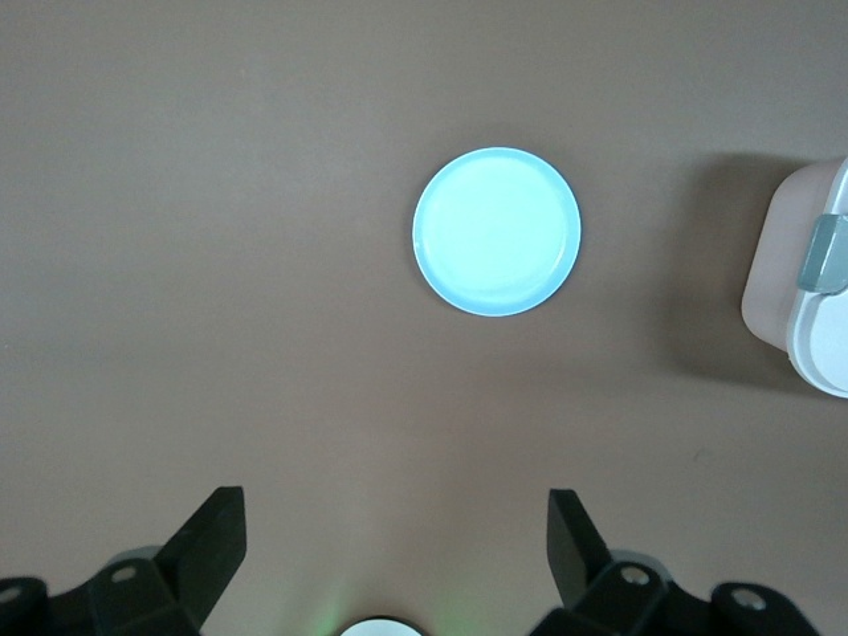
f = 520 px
Work out how far left or right the grey latch seen at (x=823, y=274) is from the claw. Answer in a sentence.
Answer: The lateral shift required before the jaws line up with the grey latch seen at (x=823, y=274) is 13.4 inches right.
Tool tip moves 20 inches along its heading. Still short of the grey latch seen at (x=823, y=274) afterwards?
Answer: nope
In the image seen by the wrist camera, must the arm shift upward or downward to aim at the grey latch seen at (x=823, y=274)? Answer in a sentence.
Answer: In the gripper's camera frame, the direction toward the grey latch seen at (x=823, y=274) is up.
